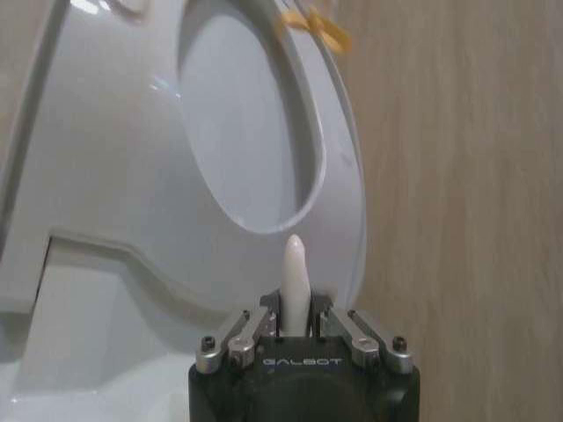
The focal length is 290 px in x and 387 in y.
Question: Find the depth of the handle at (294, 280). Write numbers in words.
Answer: one hundred ninety-two millimetres

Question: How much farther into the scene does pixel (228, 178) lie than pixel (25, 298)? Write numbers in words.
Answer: one hundred forty-six millimetres

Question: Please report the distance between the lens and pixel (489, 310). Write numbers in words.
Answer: five hundred twenty-four millimetres

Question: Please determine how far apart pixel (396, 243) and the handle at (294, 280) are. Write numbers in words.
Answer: five hundred seventy-five millimetres

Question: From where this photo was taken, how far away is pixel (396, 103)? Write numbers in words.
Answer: seven hundred seventy-seven millimetres

